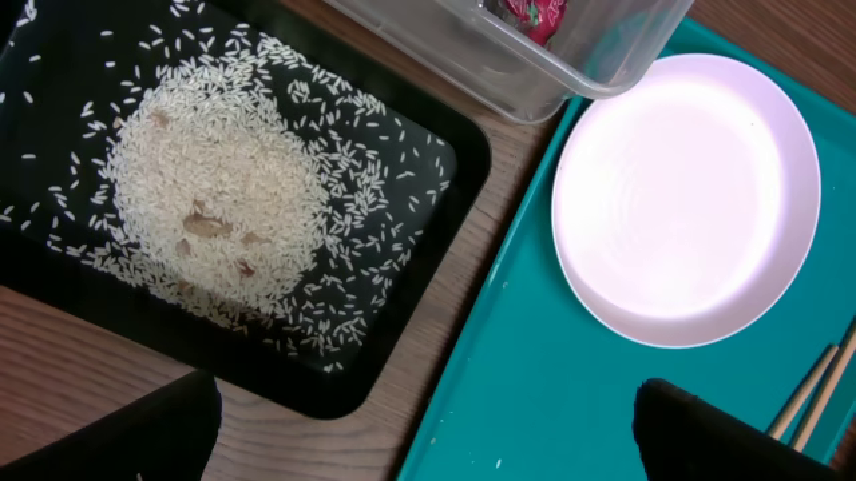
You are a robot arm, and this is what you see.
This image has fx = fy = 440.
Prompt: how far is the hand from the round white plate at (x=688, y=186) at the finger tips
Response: Approximately 0.273 m.

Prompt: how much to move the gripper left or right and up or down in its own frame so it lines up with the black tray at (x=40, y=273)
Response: 0.217 m left, 0.049 m down.

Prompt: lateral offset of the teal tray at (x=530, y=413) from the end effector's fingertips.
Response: 0.071 m right.

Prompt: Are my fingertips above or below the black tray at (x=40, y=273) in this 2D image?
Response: Below.

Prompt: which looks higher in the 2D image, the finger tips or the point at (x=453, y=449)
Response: The finger tips.

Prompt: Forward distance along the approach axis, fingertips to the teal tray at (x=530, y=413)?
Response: Approximately 0.147 m.

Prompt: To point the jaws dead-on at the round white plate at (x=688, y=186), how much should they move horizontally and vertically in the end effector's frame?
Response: 0.175 m right, 0.022 m down.

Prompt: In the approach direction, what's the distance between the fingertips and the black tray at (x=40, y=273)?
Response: Approximately 0.137 m.

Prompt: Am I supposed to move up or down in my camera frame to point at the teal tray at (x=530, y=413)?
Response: Down.

